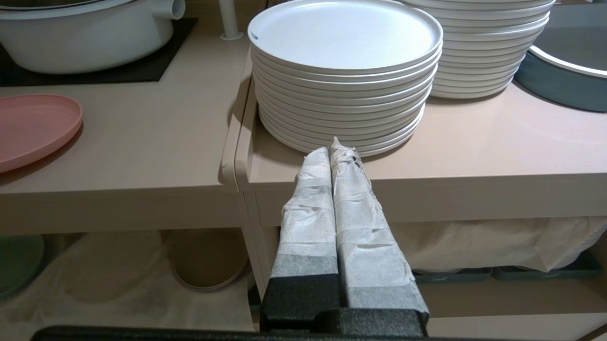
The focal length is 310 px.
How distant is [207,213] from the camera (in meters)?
0.405

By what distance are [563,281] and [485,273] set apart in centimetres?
21.1

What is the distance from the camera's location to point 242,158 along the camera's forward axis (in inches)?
14.24

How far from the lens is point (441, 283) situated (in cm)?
75.8

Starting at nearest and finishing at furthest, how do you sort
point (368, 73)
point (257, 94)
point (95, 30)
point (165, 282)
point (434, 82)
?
point (368, 73) → point (257, 94) → point (434, 82) → point (95, 30) → point (165, 282)

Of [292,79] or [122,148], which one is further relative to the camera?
[122,148]

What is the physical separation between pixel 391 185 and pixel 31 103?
1.851 feet

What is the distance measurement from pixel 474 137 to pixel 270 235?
32.6cm

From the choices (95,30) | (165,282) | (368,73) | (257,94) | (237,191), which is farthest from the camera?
(165,282)

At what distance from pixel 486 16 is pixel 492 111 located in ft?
0.458

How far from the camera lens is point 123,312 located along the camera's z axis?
2.277 ft

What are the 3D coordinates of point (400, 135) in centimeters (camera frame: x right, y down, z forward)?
(12.0, -4.7, 38.2)

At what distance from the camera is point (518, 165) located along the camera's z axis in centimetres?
37.7

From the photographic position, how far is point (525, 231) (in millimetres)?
623

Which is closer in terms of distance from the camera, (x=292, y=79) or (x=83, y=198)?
(x=292, y=79)

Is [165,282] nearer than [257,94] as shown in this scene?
No

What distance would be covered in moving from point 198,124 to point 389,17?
11.98 inches

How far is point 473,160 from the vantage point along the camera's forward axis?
0.384m

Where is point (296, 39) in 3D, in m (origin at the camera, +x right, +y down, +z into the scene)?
(-0.009, -0.160, 0.365)

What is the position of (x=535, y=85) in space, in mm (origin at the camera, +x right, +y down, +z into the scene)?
(375, -142, 490)

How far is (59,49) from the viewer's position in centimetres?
53.3

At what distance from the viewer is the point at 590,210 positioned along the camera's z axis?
0.422 metres

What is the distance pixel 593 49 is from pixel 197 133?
748 millimetres
